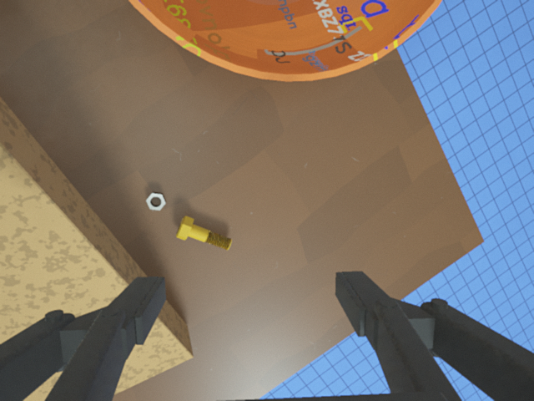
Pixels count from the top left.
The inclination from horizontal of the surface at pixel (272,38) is 40 deg.
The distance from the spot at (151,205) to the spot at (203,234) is 3.5cm.
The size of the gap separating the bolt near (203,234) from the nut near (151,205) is 1.3cm.
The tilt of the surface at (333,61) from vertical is 28 deg.
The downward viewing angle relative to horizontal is 73 deg.
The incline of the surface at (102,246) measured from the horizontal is 90 deg.
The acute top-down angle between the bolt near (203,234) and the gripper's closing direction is 25 deg.
